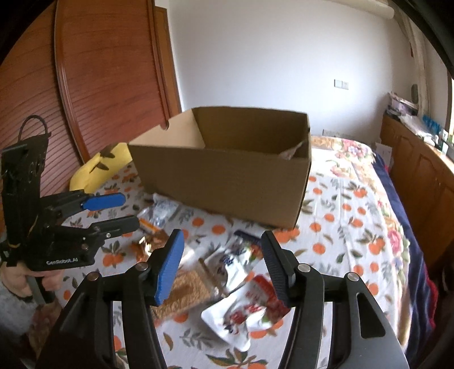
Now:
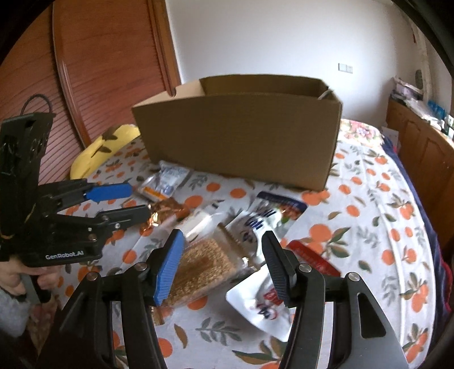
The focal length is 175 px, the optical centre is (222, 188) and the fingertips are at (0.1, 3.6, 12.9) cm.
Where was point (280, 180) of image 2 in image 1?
[256, 219]
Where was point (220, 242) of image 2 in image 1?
[199, 272]
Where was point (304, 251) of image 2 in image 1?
[265, 284]
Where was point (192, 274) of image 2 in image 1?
[177, 297]
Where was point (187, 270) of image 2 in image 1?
[173, 294]
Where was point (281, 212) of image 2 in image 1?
[251, 251]
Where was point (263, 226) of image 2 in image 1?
[233, 263]
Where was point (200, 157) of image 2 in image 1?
[188, 195]
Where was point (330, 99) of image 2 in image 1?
[302, 156]
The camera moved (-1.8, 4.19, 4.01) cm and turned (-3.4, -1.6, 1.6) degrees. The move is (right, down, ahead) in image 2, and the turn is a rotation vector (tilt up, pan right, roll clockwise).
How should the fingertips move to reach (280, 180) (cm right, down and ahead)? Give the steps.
In image 1: (256, 219)
Lens distortion: small
Without the rotation = (256, 219) rotated by (3.4, 1.6, -1.6) degrees = (261, 208)
Disparity in y = 208 - 180 = 28 px
Pixels from centre = 208 - 188 = 20 px
Depth = (focal length * move down - pixels from centre * move ahead) / disparity = (175 * 4.19 - 20 * 4.01) / 28 = (733.25 - 80.2) / 28 = 653.05 / 28 = 23.3 cm
Right of the camera: about 8.1 cm
Down from the camera: about -1.0 cm
From the fingertips = (right, down, depth) - fingertips = (8.1, -1.0, 23.3) - (0.1, 3.6, 12.9) = (8.0, -4.6, 10.4) cm
Between the fingers? no
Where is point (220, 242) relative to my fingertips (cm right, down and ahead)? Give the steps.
In image 1: (199, 272)
Lens distortion: too large to triangulate
Depth by eye: about 16.0 cm
Right of the camera: about -0.2 cm
Down from the camera: about 5.1 cm
From the fingertips = (right, down, depth) - fingertips = (-0.2, 5.1, 16.0) - (0.1, 3.6, 12.9) = (-0.3, 1.5, 3.1) cm
Between the fingers? no
